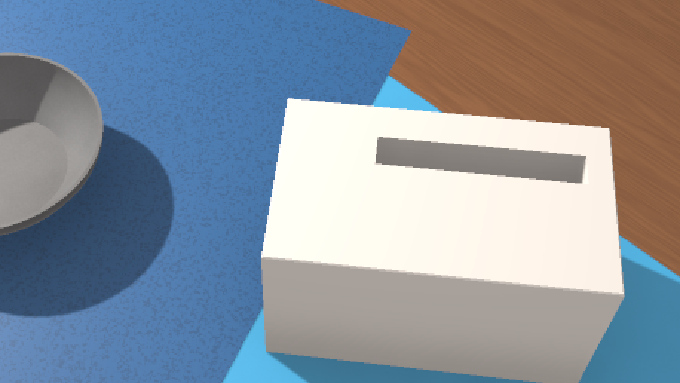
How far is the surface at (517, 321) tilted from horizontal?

roughly 90°

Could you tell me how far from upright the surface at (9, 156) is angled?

roughly 90°

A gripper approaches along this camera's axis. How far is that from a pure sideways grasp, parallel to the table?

roughly 54°

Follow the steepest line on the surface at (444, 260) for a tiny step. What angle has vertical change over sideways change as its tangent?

roughly 0°

